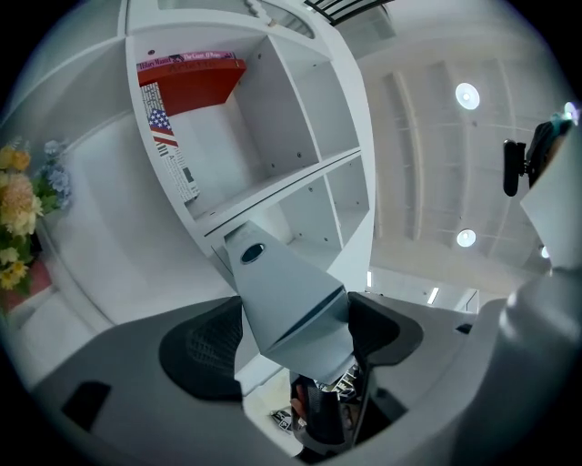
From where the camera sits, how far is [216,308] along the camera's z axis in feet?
0.200

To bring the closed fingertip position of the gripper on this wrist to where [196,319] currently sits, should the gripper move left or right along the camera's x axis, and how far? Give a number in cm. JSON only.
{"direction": "left", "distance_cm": 5.1}

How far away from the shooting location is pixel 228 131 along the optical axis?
1.329 feet

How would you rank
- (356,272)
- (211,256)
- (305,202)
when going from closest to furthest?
(211,256) < (305,202) < (356,272)

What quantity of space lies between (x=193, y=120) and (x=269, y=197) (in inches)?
16.15

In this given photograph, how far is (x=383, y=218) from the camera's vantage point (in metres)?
4.925

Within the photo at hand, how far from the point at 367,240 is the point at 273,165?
1422 mm

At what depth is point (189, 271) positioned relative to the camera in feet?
1.262

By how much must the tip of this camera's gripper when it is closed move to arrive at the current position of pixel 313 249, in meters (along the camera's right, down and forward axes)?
(0.077, 0.023, 0.428)

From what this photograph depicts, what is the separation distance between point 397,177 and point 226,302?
5476 millimetres

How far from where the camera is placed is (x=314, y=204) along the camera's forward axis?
0.453 meters

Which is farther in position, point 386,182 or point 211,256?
point 386,182

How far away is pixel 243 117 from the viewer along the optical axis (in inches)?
16.69

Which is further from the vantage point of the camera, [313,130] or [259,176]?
[313,130]

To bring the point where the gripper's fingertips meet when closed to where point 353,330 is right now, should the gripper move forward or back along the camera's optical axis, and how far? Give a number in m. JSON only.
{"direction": "back", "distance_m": 0.036}

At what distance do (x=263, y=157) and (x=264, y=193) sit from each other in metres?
0.321

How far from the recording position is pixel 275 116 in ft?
1.131

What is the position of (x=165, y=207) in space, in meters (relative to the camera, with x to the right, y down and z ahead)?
(-0.376, -0.070, 0.320)

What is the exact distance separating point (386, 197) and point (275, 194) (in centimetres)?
556.2

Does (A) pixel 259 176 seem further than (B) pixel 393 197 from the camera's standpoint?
No

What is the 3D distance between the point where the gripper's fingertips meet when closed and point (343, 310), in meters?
0.044

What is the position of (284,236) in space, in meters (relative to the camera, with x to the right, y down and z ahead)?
(-0.035, 0.025, 0.616)

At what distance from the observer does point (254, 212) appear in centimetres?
24.5

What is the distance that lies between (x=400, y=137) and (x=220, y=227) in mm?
5124

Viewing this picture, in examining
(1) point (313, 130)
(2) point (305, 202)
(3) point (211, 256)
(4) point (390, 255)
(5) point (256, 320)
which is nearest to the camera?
(5) point (256, 320)

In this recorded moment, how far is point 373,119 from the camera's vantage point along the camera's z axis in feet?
10.247

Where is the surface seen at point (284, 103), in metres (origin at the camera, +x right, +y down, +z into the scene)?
(-0.021, -0.354, 0.300)
